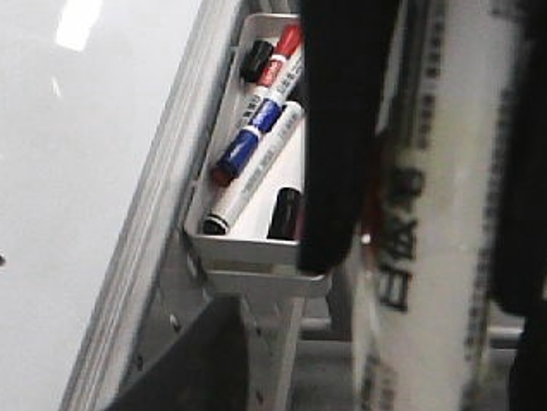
Let me know the depth of the spot at pixel (267, 153). In centimeters, please.
Approx. 57.6cm
What's the distance between the spot at pixel (468, 389) and the spot at pixel (272, 258)? In centimeters, please.
Approx. 43.6cm
Find the distance between the spot at pixel (528, 153) and the spot at pixel (267, 153). In centimeters, please.
Approx. 47.7cm
Out of the spot at pixel (188, 121) and the spot at pixel (219, 169), which is closer in?
The spot at pixel (188, 121)
How far back from the lens is the spot at pixel (468, 389)? In centimeters, please.
Approx. 10.6cm
please estimate depth for the spot at pixel (528, 153)
In centimeters, please.
Approx. 10.1cm
How far back from the lens is the spot at pixel (506, 162)? In centimeters, please.
Approx. 10.1cm
